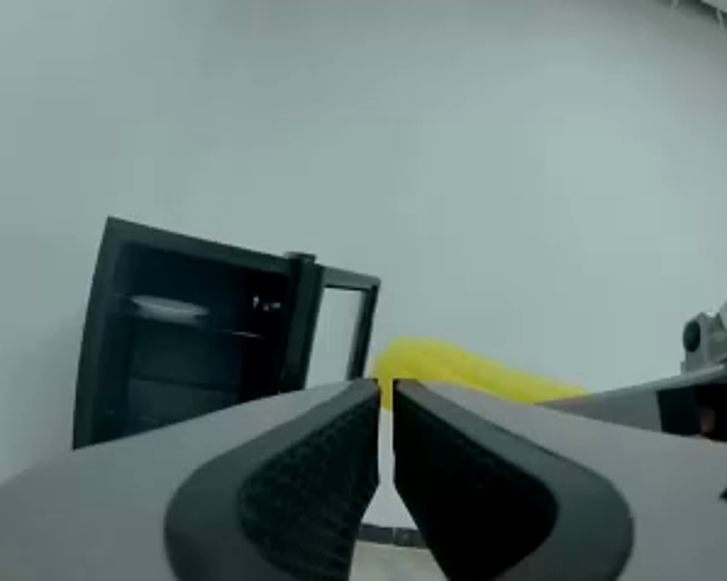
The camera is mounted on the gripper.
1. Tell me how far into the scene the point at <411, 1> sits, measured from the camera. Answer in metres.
1.27 m.
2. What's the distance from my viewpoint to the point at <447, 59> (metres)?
1.28 m.
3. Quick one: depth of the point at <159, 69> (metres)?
1.02 m.
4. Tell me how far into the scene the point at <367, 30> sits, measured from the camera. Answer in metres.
1.28 m.
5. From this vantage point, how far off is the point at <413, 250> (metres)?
1.32 m.
